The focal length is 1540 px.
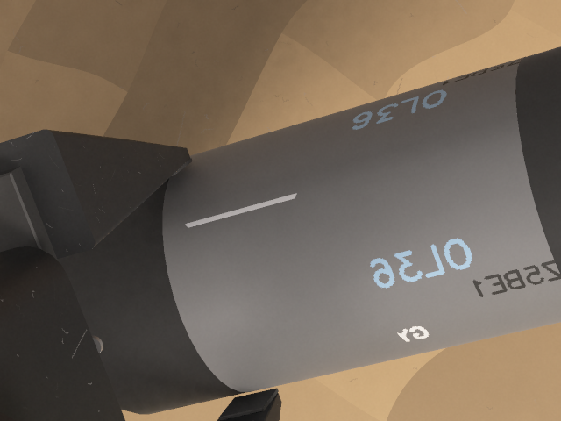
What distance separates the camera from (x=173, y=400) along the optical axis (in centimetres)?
47.4

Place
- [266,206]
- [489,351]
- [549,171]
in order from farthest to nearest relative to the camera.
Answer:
[489,351]
[266,206]
[549,171]

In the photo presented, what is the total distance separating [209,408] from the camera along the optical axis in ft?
1.840

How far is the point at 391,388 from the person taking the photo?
1.841 ft

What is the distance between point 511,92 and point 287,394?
0.184 meters

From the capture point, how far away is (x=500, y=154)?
41.0 centimetres

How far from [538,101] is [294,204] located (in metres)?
0.074

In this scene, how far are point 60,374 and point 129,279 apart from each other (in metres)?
0.097

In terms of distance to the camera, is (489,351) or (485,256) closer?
(485,256)

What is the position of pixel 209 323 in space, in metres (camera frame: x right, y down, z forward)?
(-0.021, 0.033, 0.447)

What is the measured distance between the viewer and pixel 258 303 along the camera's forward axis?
0.439 meters

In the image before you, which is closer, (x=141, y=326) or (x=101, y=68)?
(x=141, y=326)

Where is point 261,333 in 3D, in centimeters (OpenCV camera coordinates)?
(-0.5, 3.6, 44.4)

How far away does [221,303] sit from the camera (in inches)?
17.44

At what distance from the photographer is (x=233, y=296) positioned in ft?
1.448

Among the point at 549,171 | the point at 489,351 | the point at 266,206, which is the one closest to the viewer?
the point at 549,171

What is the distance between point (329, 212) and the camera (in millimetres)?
429

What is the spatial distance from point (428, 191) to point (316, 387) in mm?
162

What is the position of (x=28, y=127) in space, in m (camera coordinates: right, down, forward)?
(-0.093, -0.031, 0.570)

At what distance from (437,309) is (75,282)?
110mm

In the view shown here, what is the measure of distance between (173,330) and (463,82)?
0.363 feet

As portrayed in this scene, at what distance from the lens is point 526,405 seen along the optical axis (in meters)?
0.561
